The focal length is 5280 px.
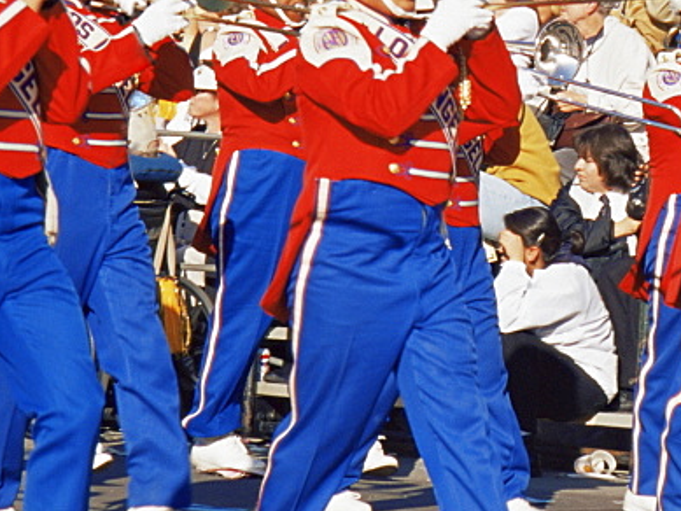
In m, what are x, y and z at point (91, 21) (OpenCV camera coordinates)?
(-0.82, -0.77, 17.50)

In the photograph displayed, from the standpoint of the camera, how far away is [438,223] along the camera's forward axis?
14.1m

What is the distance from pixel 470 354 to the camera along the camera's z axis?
13749mm

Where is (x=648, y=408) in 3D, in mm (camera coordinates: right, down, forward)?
(1079, 537, 18481)

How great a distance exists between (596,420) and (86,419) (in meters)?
9.71

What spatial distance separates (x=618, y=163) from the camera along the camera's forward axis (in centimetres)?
2188

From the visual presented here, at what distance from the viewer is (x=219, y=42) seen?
19.5 m

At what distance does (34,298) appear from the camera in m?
12.5

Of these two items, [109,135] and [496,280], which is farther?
[496,280]

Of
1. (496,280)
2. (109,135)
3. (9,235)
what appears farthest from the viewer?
(496,280)

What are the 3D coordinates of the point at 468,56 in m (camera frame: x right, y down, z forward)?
(0.36, -0.56, 14.86)

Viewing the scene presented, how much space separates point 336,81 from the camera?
45.2ft

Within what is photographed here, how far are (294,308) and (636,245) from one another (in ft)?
28.2

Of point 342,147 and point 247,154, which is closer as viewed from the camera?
point 342,147

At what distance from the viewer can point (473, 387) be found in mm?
13617

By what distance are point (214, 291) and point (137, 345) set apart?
15.3ft

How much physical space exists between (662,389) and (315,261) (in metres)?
4.69

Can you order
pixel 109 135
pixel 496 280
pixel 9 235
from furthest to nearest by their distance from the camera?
pixel 496 280 → pixel 109 135 → pixel 9 235

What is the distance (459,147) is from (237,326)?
9.62ft

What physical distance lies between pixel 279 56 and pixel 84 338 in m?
6.83

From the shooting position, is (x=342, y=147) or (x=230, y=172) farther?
(x=230, y=172)

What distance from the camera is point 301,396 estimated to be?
13631 millimetres

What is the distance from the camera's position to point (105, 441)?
22771 millimetres
